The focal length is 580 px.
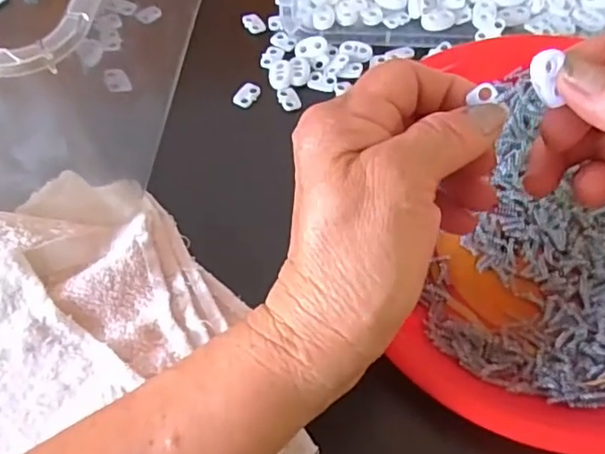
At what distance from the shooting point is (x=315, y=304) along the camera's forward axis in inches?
7.99

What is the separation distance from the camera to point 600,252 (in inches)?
11.99

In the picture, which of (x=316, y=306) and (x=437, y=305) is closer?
(x=316, y=306)

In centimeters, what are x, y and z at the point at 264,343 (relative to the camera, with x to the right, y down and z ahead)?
(-1.3, 4.1, 20.5)

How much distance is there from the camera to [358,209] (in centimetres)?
19.7

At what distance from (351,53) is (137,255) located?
0.198 meters

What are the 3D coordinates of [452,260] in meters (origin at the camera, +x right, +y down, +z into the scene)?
(0.079, 0.018, 0.311)

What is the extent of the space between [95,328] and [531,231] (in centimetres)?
23.1

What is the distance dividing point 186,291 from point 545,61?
0.196 meters

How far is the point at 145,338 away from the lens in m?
0.283

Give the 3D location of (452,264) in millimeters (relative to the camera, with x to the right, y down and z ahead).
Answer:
(79, 20, 310)

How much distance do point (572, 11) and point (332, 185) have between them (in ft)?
0.928

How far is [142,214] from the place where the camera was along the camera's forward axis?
32.1cm

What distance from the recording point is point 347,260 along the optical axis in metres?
0.200

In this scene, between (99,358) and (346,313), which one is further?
(99,358)

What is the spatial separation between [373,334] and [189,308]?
121 millimetres

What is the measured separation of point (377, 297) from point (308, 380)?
3.8 cm

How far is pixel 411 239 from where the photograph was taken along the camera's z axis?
0.201 metres

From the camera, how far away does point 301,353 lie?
20.3 centimetres

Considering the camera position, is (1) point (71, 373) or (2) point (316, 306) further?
(1) point (71, 373)

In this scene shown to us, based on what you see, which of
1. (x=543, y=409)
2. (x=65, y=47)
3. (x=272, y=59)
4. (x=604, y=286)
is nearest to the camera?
(x=65, y=47)

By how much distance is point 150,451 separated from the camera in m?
0.200

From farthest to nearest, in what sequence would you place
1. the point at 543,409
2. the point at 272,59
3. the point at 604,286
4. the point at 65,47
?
the point at 272,59
the point at 604,286
the point at 543,409
the point at 65,47
